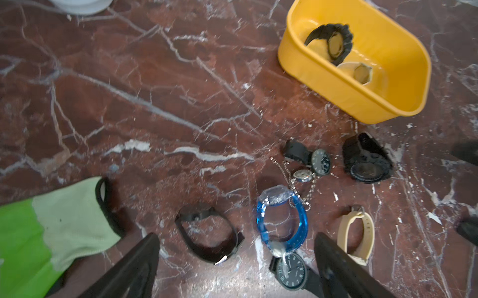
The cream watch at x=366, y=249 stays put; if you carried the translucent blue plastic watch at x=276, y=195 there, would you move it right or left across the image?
Right.
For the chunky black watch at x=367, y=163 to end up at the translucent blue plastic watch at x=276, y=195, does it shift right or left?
Left.
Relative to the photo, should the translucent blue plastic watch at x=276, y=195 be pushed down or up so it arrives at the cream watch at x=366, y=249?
Down.
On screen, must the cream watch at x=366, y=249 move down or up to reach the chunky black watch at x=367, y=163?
Up.
